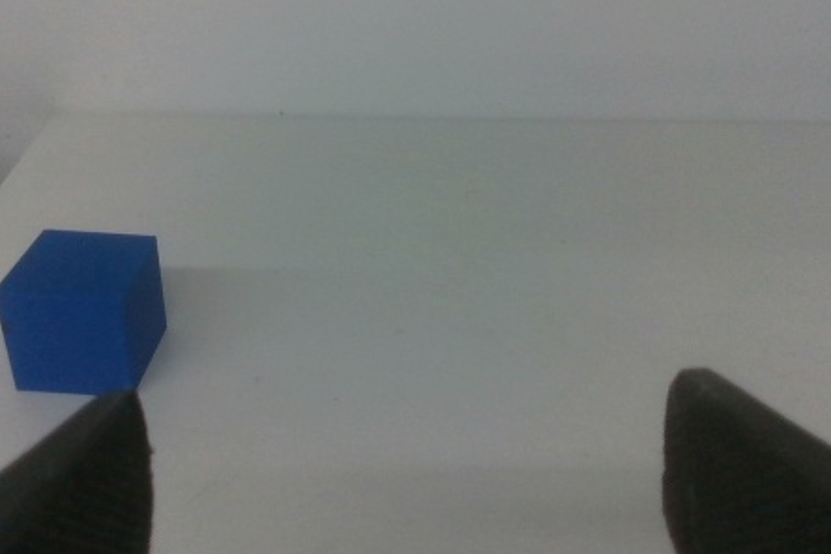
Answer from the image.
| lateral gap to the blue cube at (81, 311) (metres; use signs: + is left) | +0.13 |
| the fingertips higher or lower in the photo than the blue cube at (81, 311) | lower |
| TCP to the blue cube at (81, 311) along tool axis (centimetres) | 21 |
